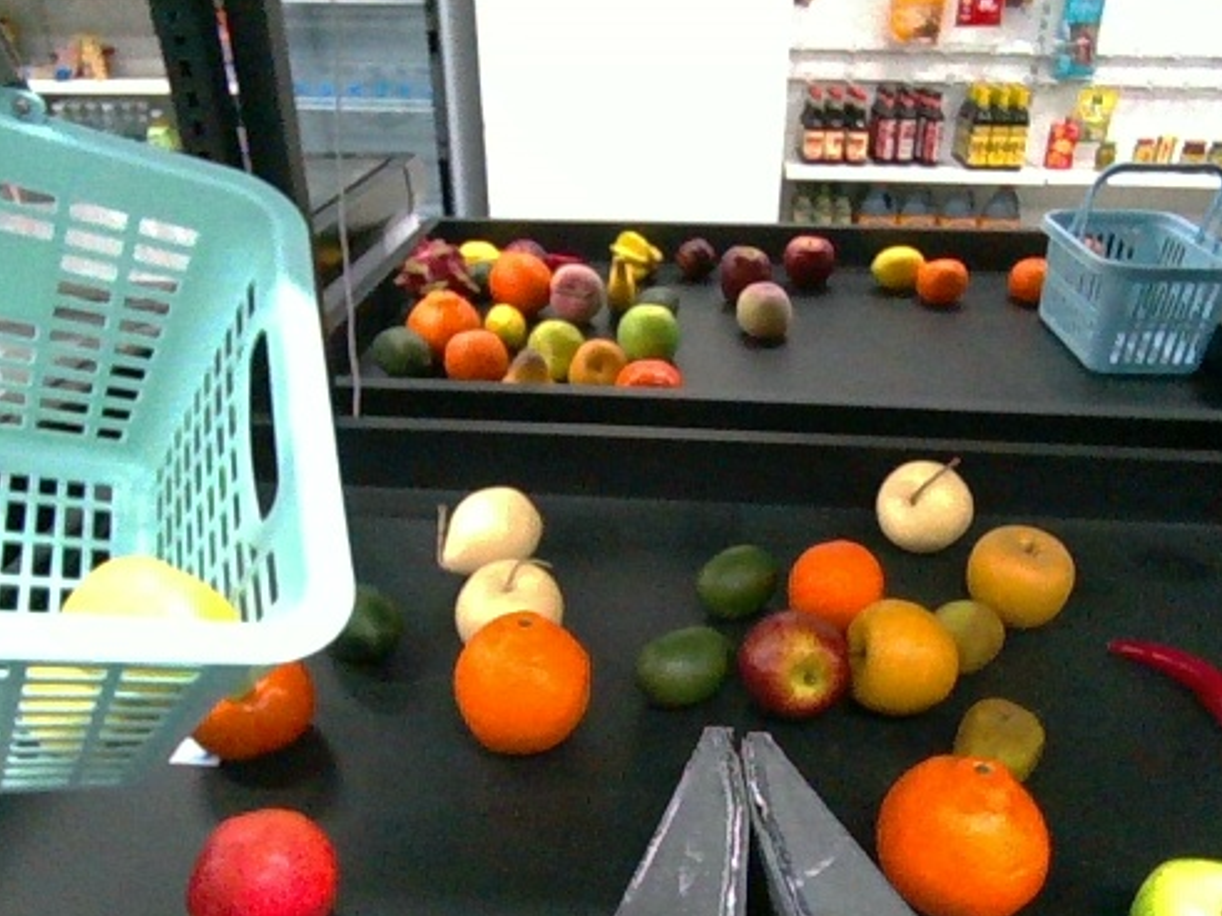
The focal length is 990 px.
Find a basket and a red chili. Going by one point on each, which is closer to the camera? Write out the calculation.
Basket: pixel (103, 312), depth ≈ 52.2 cm
Red chili: pixel (1208, 695), depth ≈ 76.5 cm
Compare the depths: 52.2 < 76.5
Closer to the camera: basket
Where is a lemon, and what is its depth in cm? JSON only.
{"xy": [145, 596], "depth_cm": 42.8}
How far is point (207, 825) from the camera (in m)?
0.664
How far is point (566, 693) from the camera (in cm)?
69.6
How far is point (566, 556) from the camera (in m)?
0.955
